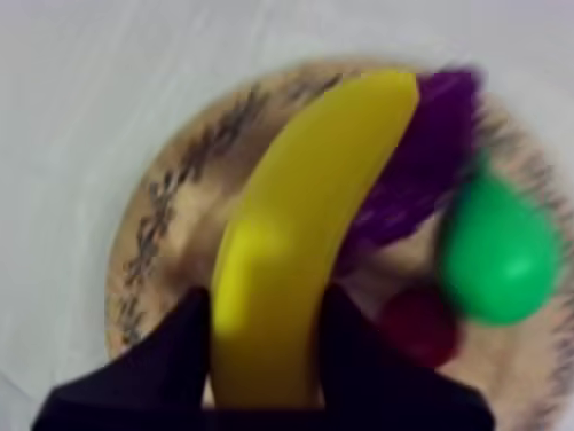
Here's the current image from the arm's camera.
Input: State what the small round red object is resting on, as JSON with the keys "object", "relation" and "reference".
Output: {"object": "small round red object", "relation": "on", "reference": "round patterned plate"}
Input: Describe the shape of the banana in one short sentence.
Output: It is long and gently curved, with a narrower end at the top.
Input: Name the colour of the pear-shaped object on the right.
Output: Bright green
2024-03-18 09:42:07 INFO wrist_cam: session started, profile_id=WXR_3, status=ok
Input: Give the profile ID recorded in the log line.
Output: WXR_3
Input: Check which of the spot at pixel (117, 282) and the small red fruit at (419, 328) is farther from the camera.
Output: spot at pixel (117, 282)
